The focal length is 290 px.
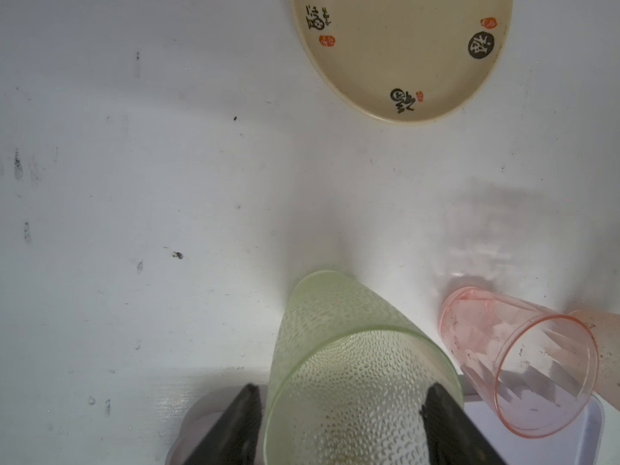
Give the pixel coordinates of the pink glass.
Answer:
(519, 361)

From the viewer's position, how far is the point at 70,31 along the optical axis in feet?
0.593

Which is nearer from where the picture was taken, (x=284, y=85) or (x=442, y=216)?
(x=284, y=85)

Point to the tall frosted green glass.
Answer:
(345, 383)

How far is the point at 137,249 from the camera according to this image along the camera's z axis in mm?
199

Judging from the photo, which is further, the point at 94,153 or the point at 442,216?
the point at 442,216

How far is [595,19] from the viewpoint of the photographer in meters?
0.207

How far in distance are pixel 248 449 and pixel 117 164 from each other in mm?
175

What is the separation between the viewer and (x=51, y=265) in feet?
0.644

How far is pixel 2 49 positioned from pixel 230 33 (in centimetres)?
12.2

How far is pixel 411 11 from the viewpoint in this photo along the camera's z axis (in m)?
0.192

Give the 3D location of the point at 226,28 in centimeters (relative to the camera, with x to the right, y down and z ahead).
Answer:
(-5.0, -11.9, 18.7)

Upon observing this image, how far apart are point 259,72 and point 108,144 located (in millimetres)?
101

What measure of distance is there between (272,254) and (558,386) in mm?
211

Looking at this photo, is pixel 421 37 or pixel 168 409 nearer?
pixel 421 37

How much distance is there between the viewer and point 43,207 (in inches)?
7.55

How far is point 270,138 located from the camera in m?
0.197

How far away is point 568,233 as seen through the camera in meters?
0.229

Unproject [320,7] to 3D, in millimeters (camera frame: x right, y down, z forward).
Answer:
(7, -134, 185)
